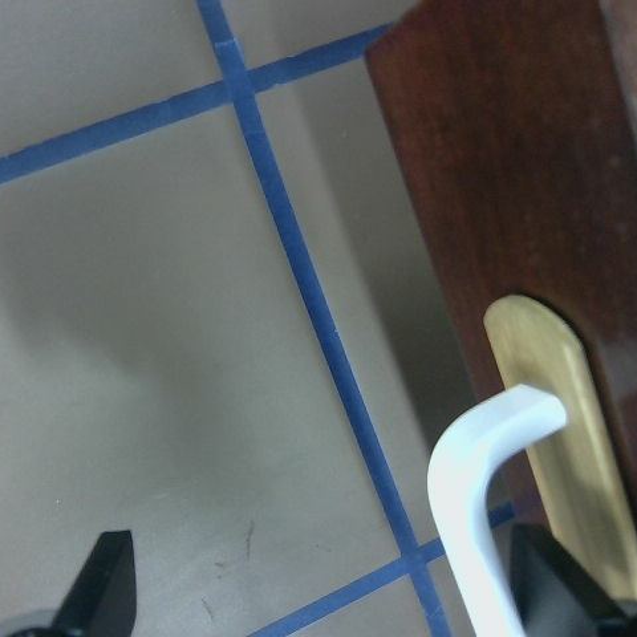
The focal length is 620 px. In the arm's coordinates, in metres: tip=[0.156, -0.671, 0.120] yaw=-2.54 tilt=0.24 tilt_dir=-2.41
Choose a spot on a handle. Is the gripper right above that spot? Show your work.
Handle: pixel (477, 512)
Spot straight below the gripper: (235, 426)
Error right in the image: about 0.025 m
Error up in the image: about 0.018 m (as if seen from straight overhead; perspective puts the point's pixel below the landing spot)
Image right, in the arm's axes = (cos(yaw), sin(yaw)) = (cos(-2.54), sin(-2.54)) = (-0.824, -0.566)
Image up, in the arm's axes = (-sin(yaw), cos(yaw)) = (0.566, -0.824)
Move = error right * image right + error up * image up = 0.025 * (-0.824, -0.566) + 0.018 * (0.566, -0.824) = (-0.010, -0.029) m
New position = tip + move = (0.156, -0.671) + (-0.010, -0.029) = (0.146, -0.700) m
Length of the move = sqrt((-0.010)^2 + (-0.029)^2) = 0.031 m
Lined up (within 0.02 m)? 0.031 >= 0.02, so no
